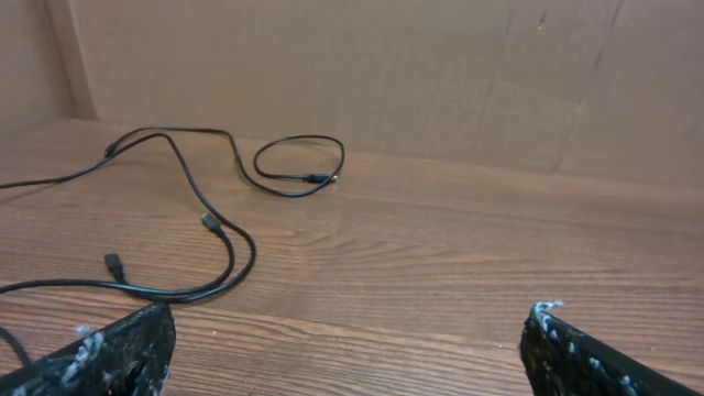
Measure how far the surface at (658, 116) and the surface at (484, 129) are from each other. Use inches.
About 10.6in apart.
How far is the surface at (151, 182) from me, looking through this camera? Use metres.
The depth is 0.470m.
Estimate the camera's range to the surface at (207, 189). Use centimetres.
About 46.6cm.
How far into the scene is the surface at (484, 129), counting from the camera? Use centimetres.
The depth is 59.4cm.
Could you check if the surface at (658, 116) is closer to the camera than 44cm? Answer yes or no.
No.
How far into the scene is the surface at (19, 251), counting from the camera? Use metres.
0.339m or so.
